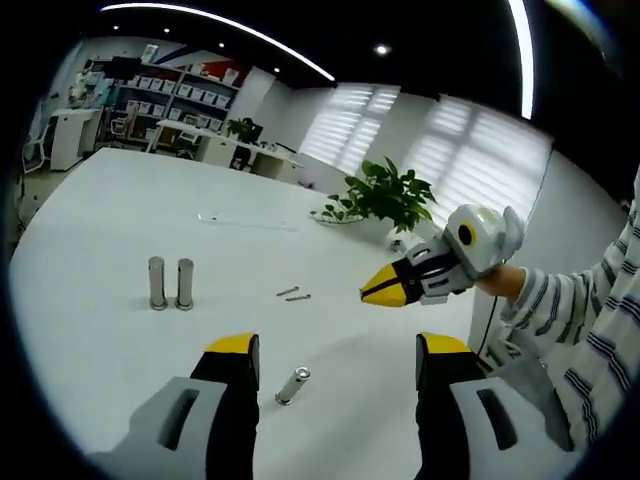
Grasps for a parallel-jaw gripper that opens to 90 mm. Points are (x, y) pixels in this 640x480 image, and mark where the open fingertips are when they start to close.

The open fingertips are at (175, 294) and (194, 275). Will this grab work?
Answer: Yes

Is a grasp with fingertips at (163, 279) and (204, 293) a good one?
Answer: No

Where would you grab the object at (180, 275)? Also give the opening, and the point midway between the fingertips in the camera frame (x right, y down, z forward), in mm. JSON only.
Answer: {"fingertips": [[172, 297], [196, 272]], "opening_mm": 57, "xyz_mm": [-175, 46, 201]}

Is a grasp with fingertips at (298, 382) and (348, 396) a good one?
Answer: No

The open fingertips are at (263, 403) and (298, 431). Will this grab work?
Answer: No

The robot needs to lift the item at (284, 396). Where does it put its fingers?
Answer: [[265, 376], [318, 394]]

